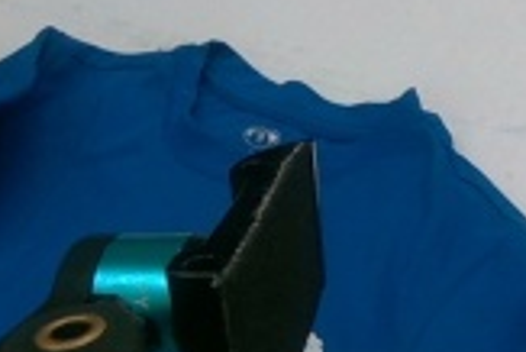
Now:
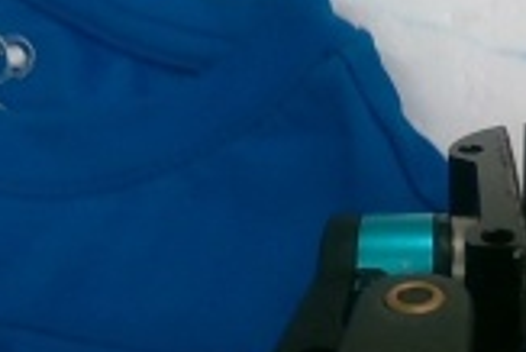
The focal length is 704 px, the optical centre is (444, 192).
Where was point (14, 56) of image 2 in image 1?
[272, 137]
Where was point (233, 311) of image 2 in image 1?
[381, 221]
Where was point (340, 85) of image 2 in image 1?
[427, 134]
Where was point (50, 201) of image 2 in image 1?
hidden
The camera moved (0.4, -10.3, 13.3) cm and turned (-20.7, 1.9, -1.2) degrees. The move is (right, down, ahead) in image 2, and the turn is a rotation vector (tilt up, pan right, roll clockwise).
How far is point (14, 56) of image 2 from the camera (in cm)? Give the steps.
Same point in image 1: (272, 137)
Lens distortion: small
With the camera's turn undone = (272, 137) rotated by (20.7, -1.9, 1.2) degrees = (232, -145)
Disparity in x = 232 - 14 = 218 px
Pixels from centre = 232 - 444 = -212 px
Depth = (focal length * move right - pixels from centre * move ahead) / disparity = (704 * 0.4 - (-212) * 13.3) / 218 = (281.6 - (-2819.6)) / 218 = 3101.2 / 218 = 14.2 cm
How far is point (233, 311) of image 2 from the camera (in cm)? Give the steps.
Same point in image 1: (381, 221)
Lens distortion: small
With the camera's turn undone = (381, 221) rotated by (20.7, -1.9, 1.2) degrees = (355, -43)
Disparity in y = -43 - 311 = -354 px
Pixels from centre = -43 - 192 = -235 px
Depth = (focal length * move down - pixels from centre * move ahead) / disparity = (704 * (-10.3) - (-235) * 13.3) / (-354) = (-7251.2 - (-3125.5)) / (-354) = -4125.7 / (-354) = 11.7 cm
